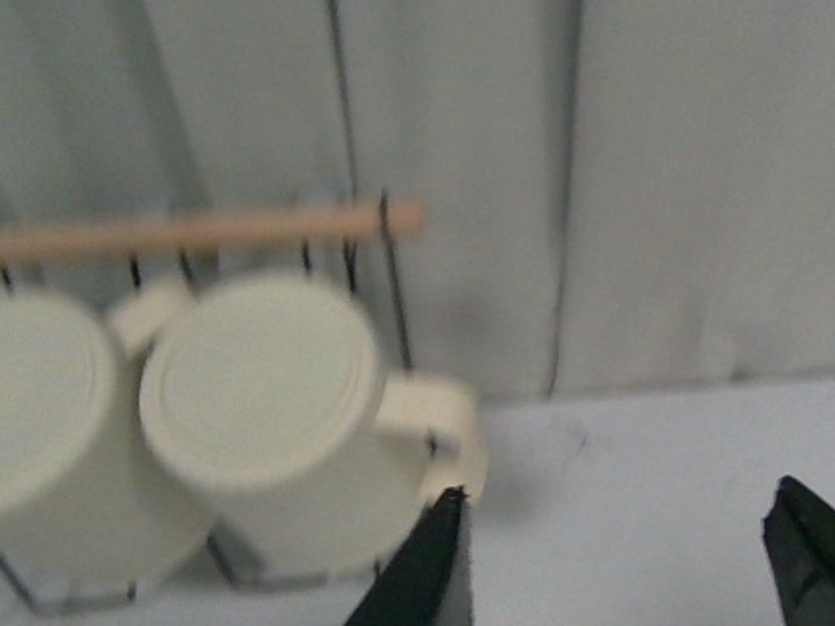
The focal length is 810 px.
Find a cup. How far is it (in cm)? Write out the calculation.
Pixel: (277, 410)
Opposite edges: (222, 514), (380, 352)
Size in the image = sqrt((380 - 222)**2 + (514 - 352)**2) = 226 px
True size ~ 7.1 cm
Depth = focal length * true size / size in the image = 810 * 7.1 / 226 = 25.4 cm
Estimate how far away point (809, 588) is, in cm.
8.5
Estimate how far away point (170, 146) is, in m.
0.330
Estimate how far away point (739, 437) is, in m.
0.443
